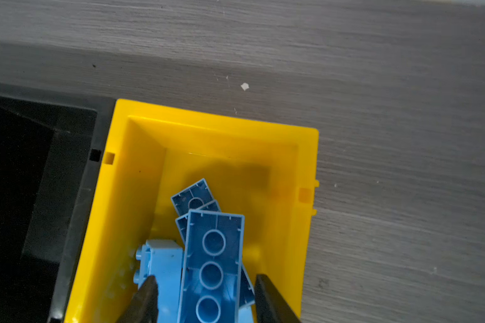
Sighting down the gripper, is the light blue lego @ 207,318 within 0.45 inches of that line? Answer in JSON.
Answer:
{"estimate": false}
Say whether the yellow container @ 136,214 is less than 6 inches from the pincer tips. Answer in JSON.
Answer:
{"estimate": true}
